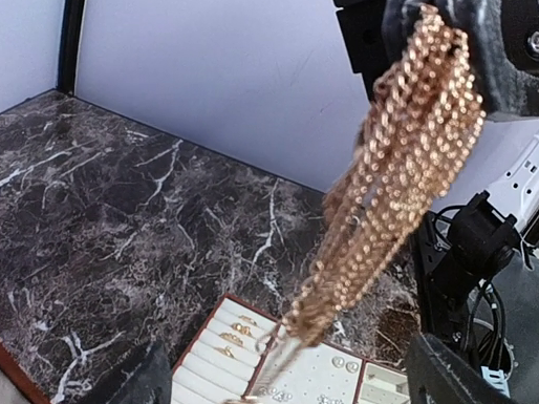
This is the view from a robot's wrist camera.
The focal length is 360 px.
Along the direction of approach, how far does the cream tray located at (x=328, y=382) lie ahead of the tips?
~11.5 cm.
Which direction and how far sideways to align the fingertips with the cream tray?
Right 3.8 cm.
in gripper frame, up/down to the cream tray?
Down 19.8 cm.
